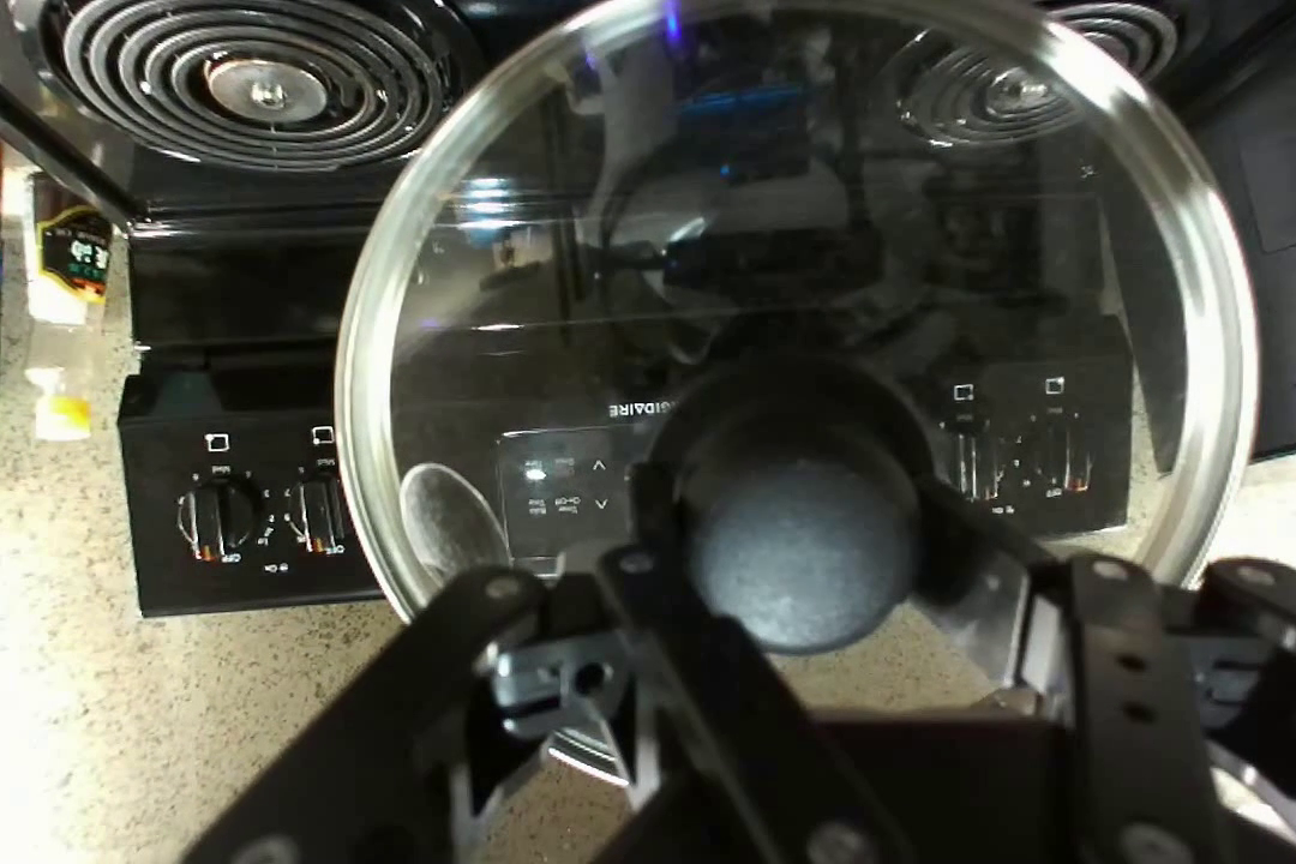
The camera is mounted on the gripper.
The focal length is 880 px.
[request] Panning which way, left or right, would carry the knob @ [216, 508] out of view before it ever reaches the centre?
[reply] right
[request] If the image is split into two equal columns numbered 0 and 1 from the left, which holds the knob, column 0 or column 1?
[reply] column 0
